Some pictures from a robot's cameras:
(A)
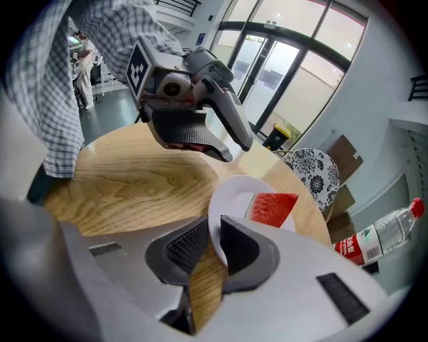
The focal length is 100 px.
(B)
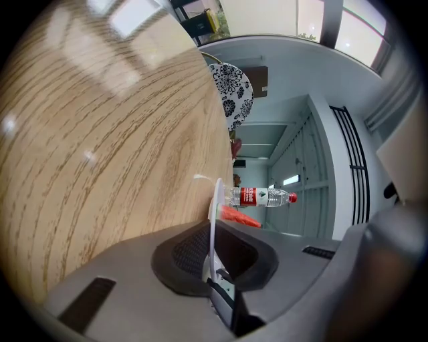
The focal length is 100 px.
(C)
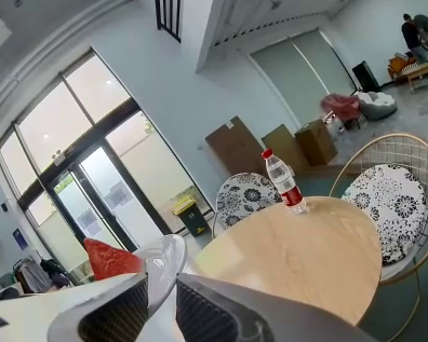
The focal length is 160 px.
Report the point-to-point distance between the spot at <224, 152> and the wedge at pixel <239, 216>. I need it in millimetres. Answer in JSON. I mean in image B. {"answer_mm": 161}
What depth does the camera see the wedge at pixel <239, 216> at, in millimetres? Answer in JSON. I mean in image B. {"answer_mm": 126}
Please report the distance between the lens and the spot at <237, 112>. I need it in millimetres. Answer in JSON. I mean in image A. {"answer_mm": 97}
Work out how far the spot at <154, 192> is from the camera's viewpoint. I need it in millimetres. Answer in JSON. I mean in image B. {"answer_mm": 54}
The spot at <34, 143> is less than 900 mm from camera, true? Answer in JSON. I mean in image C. {"answer": false}
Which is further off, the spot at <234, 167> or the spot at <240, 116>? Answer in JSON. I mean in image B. {"answer": "spot at <234, 167>"}
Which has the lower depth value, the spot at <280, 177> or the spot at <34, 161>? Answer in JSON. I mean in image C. {"answer": "spot at <280, 177>"}
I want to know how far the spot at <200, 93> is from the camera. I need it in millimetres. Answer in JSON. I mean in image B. {"answer_mm": 111}
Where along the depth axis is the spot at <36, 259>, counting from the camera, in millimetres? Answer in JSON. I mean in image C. {"answer_mm": 1573}
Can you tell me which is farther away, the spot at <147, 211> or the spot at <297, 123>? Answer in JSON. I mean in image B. {"answer": "spot at <297, 123>"}
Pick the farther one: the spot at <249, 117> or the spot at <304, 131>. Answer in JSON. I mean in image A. {"answer": "spot at <249, 117>"}
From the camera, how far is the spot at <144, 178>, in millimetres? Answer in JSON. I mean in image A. {"answer_mm": 112}
